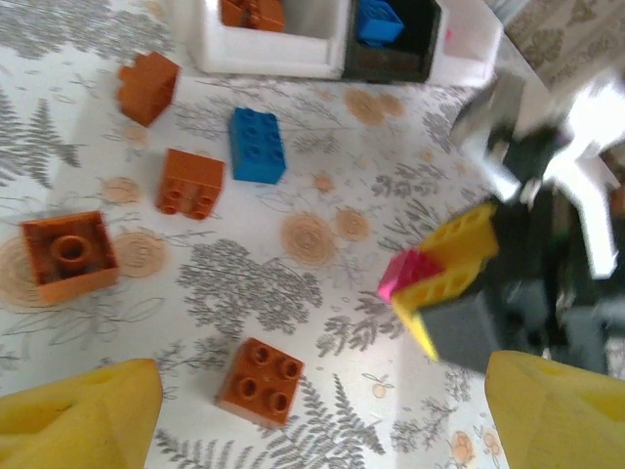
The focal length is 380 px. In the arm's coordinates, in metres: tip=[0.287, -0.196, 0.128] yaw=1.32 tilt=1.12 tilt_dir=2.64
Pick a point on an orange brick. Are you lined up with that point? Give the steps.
Orange brick: at (257, 393)
Where the gripper would land if lowered vertically: (213, 432)
Error right in the picture ≈ 0.013 m
Error up in the picture ≈ 0.014 m
Picture right, in the arm's axes = (cos(yaw), sin(yaw)) = (cos(1.32), sin(1.32)) = (0.248, 0.969)
Picture up, in the arm's axes = (-sin(yaw), cos(yaw)) = (-0.969, 0.248)
Move = error right · picture right + error up · picture up = 0.013 · (0.248, 0.969) + 0.014 · (-0.969, 0.248) = (-0.010, 0.016) m
Goal = tip + move = (0.287, -0.196) + (-0.010, 0.016) = (0.277, -0.180) m
Distance to move = √((-0.010)² + 0.016²) = 0.019 m
Lined up (within 0.02 m)? 0.019 < 0.02, so yes
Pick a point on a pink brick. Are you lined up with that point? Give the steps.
Pink brick: at (413, 266)
Where the gripper would land if lowered vertically: (213, 432)
Error right in the picture ≈ 0.094 m
Error up in the picture ≈ 0.086 m
Picture right, in the arm's axes = (cos(yaw), sin(yaw)) = (cos(1.32), sin(1.32)) = (0.248, 0.969)
Picture up, in the arm's axes = (-sin(yaw), cos(yaw)) = (-0.969, 0.248)
Move = error right · picture right + error up · picture up = 0.094 · (0.248, 0.969) + 0.086 · (-0.969, 0.248) = (-0.060, 0.112) m
Goal = tip + move = (0.287, -0.196) + (-0.060, 0.112) = (0.227, -0.084) m
Distance to move = √((-0.060)² + 0.112²) = 0.127 m
Lined up (within 0.02 m)? 0.127 ≥ 0.02, so no
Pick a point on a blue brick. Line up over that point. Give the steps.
Blue brick: at (257, 149)
Where the gripper would land if lowered vertically: (213, 432)
Error right in the picture ≈ -0.001 m
Error up in the picture ≈ 0.159 m
Picture right, in the arm's axes = (cos(yaw), sin(yaw)) = (cos(1.32), sin(1.32)) = (0.248, 0.969)
Picture up, in the arm's axes = (-sin(yaw), cos(yaw)) = (-0.969, 0.248)
Move = error right · picture right + error up · picture up = -0.001 · (0.248, 0.969) + 0.159 · (-0.969, 0.248) = (-0.154, 0.038) m
Goal = tip + move = (0.287, -0.196) + (-0.154, 0.038) = (0.133, -0.158) m
Distance to move = √((-0.154)² + 0.038²) = 0.159 m
Lined up to begin with (within 0.02 m)? 0.159 ≥ 0.02, so no
